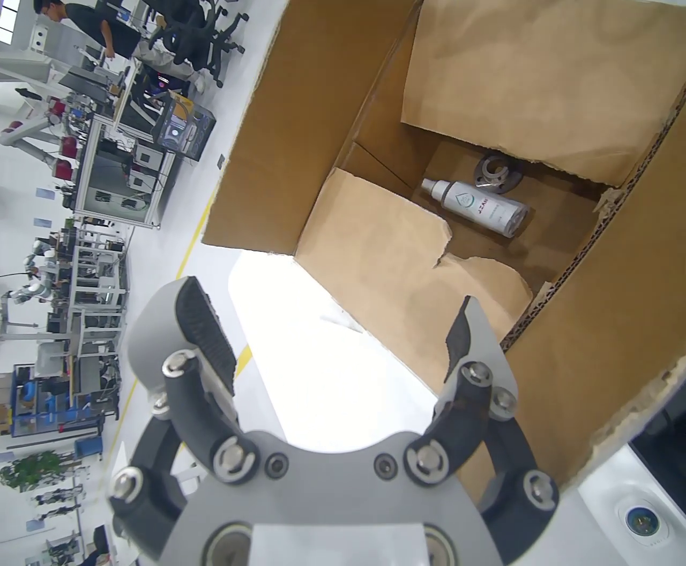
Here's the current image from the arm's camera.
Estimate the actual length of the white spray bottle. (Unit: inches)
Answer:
5.5in
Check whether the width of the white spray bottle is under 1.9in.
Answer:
yes
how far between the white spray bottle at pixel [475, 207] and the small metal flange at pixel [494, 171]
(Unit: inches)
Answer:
2.5in
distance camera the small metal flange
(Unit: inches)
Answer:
12.5in
